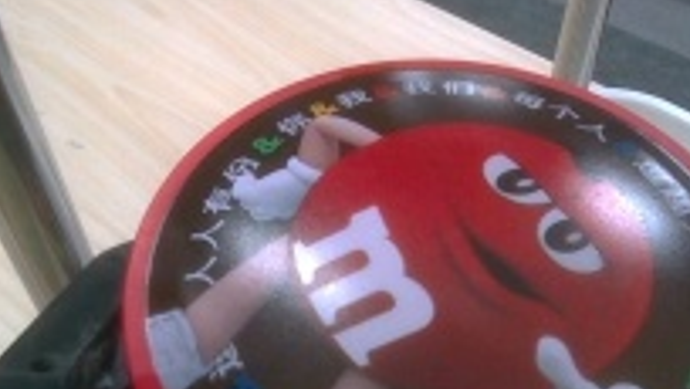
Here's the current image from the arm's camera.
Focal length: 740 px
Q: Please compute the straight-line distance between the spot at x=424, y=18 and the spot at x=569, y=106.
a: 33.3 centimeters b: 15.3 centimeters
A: a
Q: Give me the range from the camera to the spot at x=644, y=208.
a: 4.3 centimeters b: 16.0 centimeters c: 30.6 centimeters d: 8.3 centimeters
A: d
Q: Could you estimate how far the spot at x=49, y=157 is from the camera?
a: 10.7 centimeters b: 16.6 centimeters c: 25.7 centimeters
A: a
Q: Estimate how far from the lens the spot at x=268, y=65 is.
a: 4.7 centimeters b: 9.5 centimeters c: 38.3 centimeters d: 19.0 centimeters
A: c
